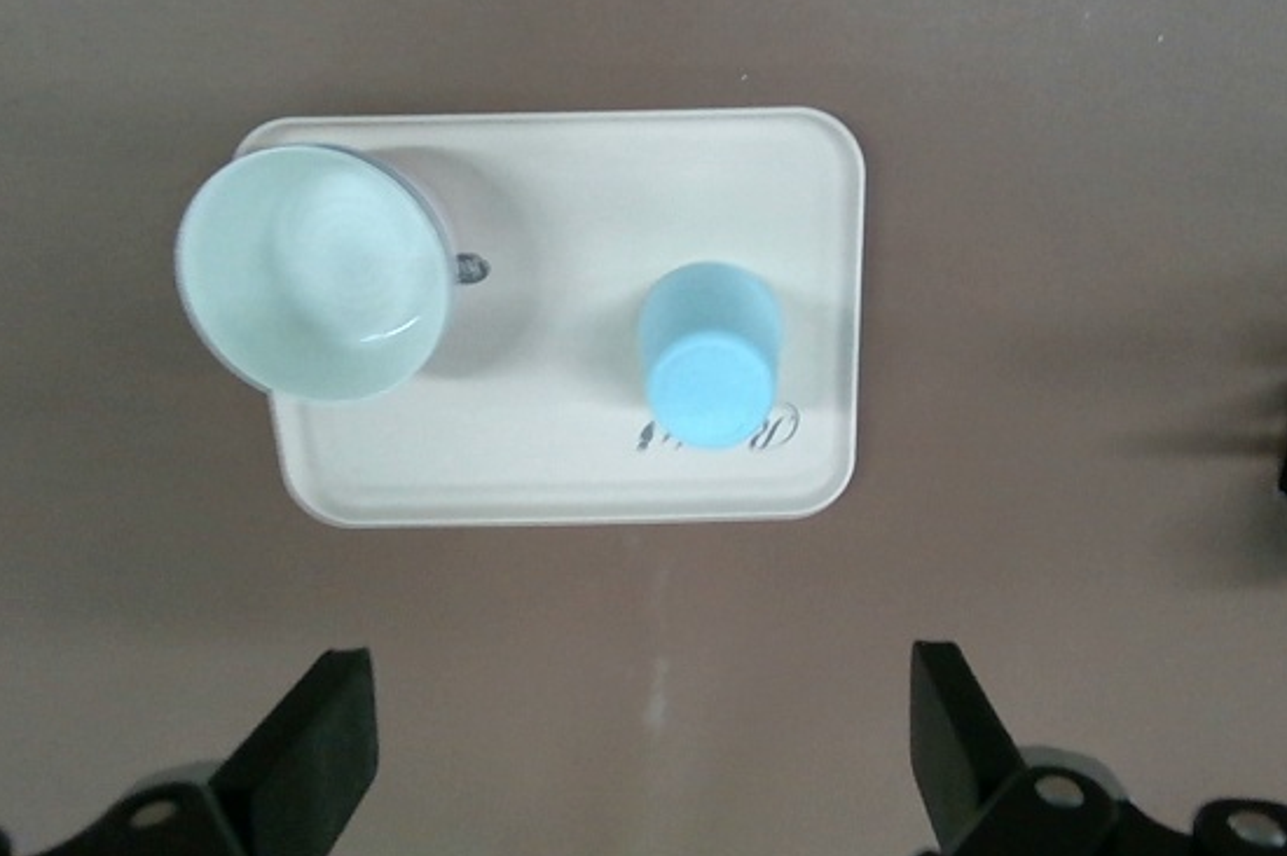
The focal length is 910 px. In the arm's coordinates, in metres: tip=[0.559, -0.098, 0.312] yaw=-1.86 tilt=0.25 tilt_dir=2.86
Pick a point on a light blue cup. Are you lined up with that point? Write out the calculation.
Light blue cup: pixel (710, 319)
Where the gripper would land: (680, 235)
Offset right in the image ~ 0.014 m
Offset up in the image ~ -0.022 m
Image right, in the arm's axes = (cos(yaw), sin(yaw)) = (cos(-1.86), sin(-1.86)) = (-0.285, -0.958)
Image up, in the arm's axes = (-sin(yaw), cos(yaw)) = (0.958, -0.285)
Move = offset right * image right + offset up * image up = 0.014 * (-0.285, -0.958) + (-0.022) * (0.958, -0.285) = (-0.025, -0.007) m
Target = tip + move = (0.559, -0.098) + (-0.025, -0.007) = (0.534, -0.105) m
Length of the move = sqrt((-0.025)**2 + (-0.007)**2) = 0.026 m
Lined up (within 0.02 m)? 0.026 >= 0.02, so no
